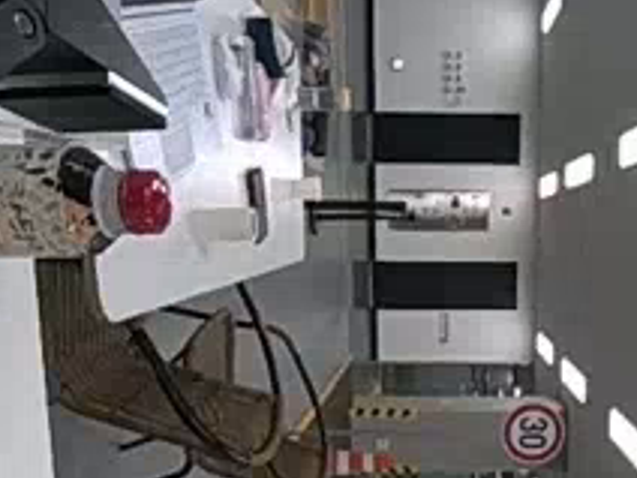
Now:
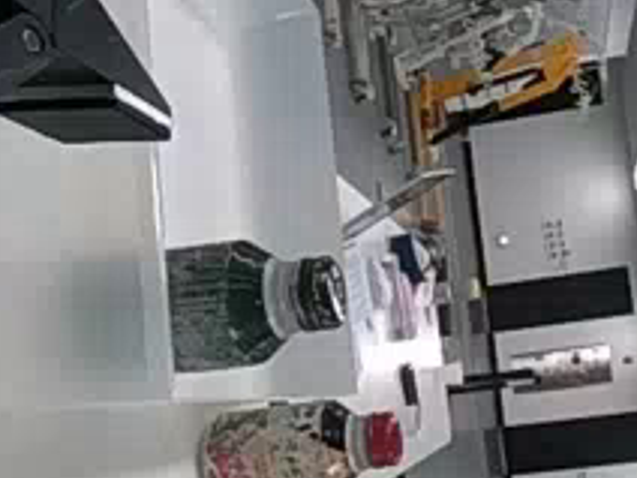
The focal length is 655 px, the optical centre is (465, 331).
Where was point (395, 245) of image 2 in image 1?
[250, 27]
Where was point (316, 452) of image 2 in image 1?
[51, 202]
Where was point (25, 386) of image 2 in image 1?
out of view
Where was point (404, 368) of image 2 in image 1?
[251, 171]
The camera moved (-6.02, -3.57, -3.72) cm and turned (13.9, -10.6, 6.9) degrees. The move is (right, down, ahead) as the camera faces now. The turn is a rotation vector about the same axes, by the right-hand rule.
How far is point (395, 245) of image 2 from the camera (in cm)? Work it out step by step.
In image 1: (250, 27)
Lens distortion: small
Corrected for the turn = (250, 27) rotated by (-13.9, 10.6, -6.9) degrees = (367, 230)
Disparity in x = 367 - 395 = -28 px
Pixels from centre = 367 - 465 = -98 px
Depth = (focal length × move right - pixels from centre × move ahead) / disparity = (655 × (-6.02) - (-98) × (-3.72)) / (-28) = (-3943.1 - 364.56) / (-28) = -4307.66 / (-28) = 153.8 cm
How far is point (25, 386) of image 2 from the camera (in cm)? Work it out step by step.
In image 1: out of view, so can't triangulate
Estimated depth ≈ 28.9 cm
